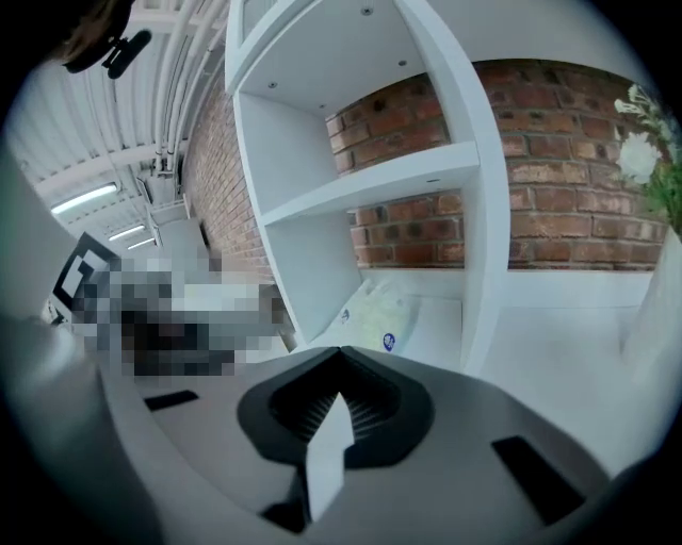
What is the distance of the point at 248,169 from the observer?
19.9 cm

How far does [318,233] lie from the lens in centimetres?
31.7

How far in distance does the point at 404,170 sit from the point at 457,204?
324mm

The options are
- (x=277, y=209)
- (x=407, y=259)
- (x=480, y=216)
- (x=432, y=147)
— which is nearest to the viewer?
(x=480, y=216)

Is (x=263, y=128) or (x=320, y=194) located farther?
(x=263, y=128)

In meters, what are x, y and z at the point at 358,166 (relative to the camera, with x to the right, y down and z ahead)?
(0.049, -0.291, 0.409)

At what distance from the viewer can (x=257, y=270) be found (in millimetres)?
1043

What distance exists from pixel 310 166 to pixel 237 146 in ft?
2.739

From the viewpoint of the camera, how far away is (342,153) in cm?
41.7

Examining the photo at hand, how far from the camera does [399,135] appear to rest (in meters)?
0.318

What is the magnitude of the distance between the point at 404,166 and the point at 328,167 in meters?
0.297

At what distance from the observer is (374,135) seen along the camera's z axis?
348 millimetres

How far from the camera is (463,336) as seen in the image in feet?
0.656

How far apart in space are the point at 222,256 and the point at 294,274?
5.490 ft

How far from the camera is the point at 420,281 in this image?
35.4cm

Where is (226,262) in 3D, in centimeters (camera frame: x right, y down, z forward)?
(-117.4, -7.0, 144.2)

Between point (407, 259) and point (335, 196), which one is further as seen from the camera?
point (407, 259)
